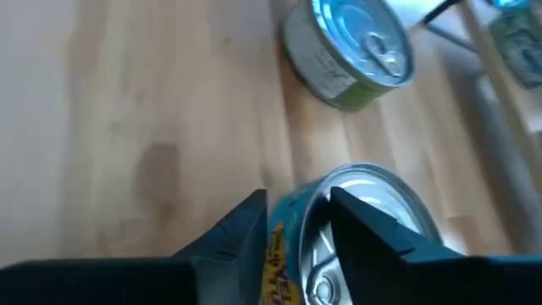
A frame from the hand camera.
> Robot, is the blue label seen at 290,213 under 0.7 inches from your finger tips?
yes
